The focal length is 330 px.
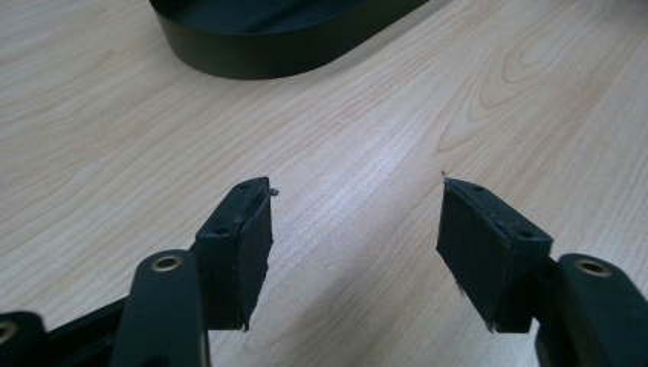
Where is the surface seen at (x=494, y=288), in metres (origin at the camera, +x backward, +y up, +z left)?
(-0.074, -0.024, -0.038)

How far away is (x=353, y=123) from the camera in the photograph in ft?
0.61

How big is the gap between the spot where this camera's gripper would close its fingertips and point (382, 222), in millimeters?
40

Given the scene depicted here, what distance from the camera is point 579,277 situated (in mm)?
62

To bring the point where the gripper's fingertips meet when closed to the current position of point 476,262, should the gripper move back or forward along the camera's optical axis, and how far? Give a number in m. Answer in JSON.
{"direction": "back", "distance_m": 0.032}

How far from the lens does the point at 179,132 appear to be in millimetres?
185

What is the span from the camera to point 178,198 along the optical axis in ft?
0.52

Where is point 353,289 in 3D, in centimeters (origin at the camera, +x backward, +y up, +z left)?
(-13.2, -4.2, -1.2)

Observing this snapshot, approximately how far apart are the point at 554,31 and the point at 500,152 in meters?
0.13

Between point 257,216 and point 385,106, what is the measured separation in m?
0.13

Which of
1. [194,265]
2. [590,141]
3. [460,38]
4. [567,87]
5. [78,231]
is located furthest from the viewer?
[460,38]

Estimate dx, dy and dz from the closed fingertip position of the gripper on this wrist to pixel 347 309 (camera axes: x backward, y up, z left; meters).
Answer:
(-0.014, -0.041, 0.001)

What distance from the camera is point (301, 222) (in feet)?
0.49

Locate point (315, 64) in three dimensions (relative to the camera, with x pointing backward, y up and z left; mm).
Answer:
(-213, 76, 6)

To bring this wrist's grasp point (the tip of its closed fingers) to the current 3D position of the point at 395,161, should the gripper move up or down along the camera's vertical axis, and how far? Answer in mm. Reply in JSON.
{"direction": "up", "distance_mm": 19}

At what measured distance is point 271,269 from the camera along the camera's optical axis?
0.451 ft

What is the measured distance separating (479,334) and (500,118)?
11.9 centimetres

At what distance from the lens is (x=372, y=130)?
0.597 feet

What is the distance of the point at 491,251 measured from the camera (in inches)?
2.97

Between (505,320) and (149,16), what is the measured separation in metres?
0.31

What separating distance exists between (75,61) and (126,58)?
0.03 m

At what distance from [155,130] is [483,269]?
0.18m

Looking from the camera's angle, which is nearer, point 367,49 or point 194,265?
point 194,265

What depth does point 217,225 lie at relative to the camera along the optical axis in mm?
72

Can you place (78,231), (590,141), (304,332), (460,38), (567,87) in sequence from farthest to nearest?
(460,38), (567,87), (590,141), (78,231), (304,332)

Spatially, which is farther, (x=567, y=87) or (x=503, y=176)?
(x=567, y=87)

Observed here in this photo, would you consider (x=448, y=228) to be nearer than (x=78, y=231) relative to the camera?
Yes
